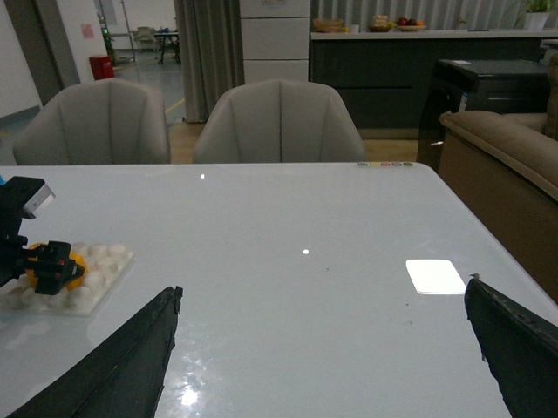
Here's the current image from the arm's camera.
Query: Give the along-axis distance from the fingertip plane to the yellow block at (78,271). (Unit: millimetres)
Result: Around 277 millimetres to go.
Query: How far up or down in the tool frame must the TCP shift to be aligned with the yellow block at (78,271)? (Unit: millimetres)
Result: You'd move 223 millimetres down.
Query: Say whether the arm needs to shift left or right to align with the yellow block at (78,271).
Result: From what I can see, left.
